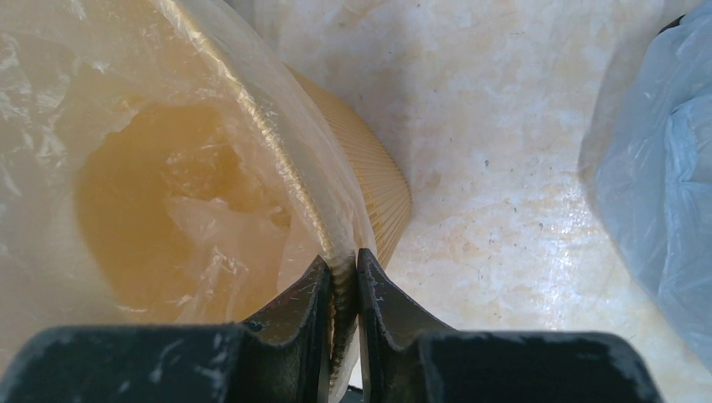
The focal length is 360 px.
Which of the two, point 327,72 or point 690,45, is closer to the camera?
point 690,45

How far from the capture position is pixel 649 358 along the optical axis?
1.156ft

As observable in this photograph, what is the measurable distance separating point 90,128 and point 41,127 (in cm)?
2.4

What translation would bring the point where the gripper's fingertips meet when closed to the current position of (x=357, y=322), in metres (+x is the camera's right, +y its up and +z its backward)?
(0.004, -0.022, 0.019)

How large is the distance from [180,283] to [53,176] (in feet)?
0.35

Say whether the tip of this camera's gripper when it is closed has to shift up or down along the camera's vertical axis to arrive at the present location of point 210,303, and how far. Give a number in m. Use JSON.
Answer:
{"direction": "down", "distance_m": 0.052}

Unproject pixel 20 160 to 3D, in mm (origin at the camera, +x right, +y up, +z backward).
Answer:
(-198, 26, -212)

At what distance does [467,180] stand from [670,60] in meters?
0.19

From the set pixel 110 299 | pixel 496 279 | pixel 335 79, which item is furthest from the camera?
pixel 335 79

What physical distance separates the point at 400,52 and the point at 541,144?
17.6 cm

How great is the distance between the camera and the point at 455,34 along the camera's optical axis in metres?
0.37

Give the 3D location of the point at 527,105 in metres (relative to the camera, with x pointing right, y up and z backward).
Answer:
(0.170, 0.098, -0.359)

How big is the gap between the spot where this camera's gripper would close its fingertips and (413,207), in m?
0.27

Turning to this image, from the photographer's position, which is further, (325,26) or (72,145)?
(325,26)

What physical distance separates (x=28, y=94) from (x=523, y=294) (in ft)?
1.43

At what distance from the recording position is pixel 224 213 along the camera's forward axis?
291 millimetres

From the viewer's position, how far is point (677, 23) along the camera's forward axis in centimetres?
28.9

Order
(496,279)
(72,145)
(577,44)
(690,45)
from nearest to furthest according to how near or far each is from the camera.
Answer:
(72,145) < (690,45) < (577,44) < (496,279)

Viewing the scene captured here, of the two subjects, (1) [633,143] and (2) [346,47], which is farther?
(2) [346,47]

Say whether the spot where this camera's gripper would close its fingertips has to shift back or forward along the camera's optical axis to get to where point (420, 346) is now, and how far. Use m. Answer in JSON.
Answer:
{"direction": "back", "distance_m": 0.111}

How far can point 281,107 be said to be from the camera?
12.1cm

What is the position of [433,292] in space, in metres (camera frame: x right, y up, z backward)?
(0.089, -0.102, -0.416)

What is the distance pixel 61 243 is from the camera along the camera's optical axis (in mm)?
232

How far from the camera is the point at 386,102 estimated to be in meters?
0.41

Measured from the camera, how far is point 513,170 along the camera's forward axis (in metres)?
0.37

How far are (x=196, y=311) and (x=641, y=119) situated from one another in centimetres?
37.7

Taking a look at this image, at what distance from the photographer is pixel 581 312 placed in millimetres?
367
